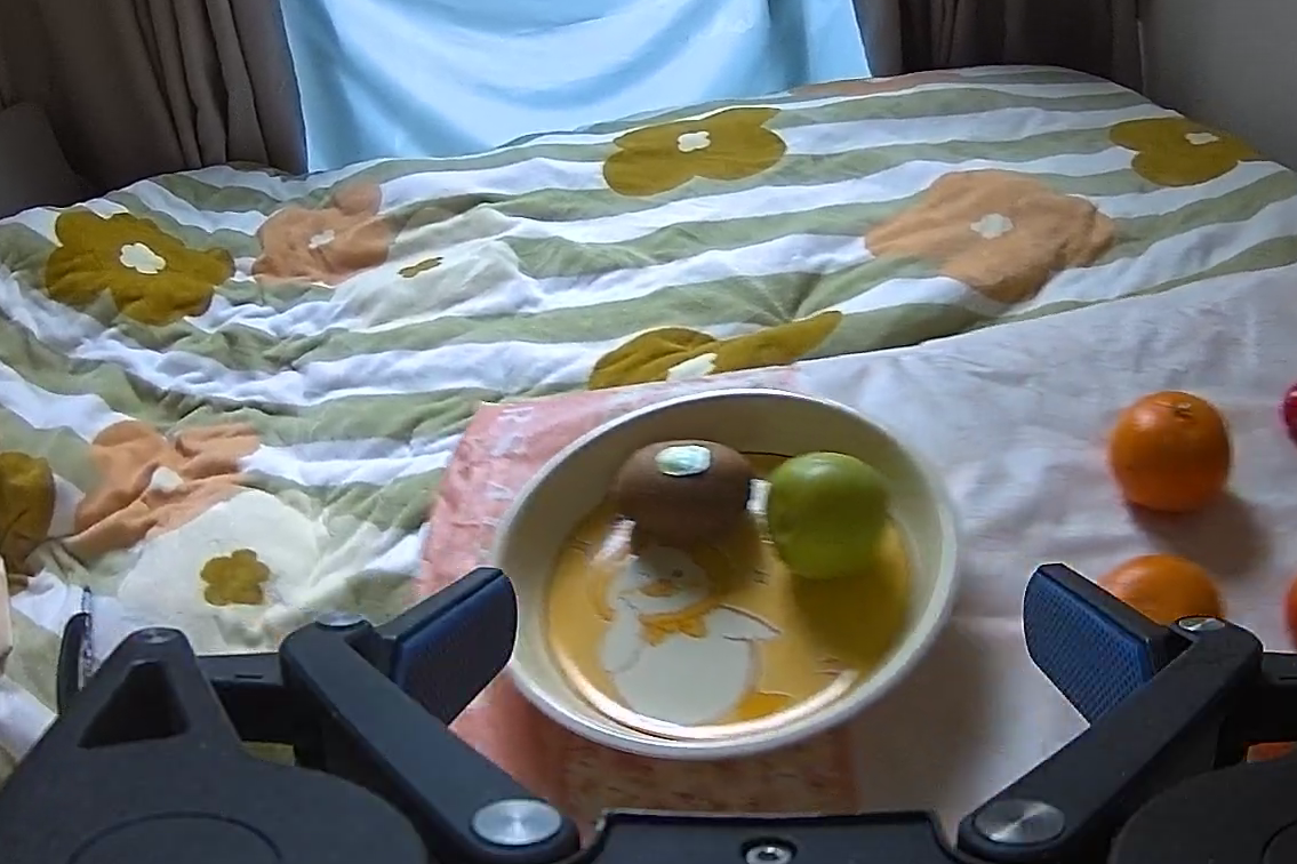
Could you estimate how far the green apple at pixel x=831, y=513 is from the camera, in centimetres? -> 33.2 centimetres
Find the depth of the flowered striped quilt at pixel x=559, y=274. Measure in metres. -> 0.991 metres
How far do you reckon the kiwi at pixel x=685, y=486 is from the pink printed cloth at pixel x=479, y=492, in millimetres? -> 125 millimetres
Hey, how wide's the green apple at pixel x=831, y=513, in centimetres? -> 5.0 centimetres
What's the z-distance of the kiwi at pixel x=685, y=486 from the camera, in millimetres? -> 365 millimetres
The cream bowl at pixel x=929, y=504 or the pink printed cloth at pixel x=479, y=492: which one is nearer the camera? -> the cream bowl
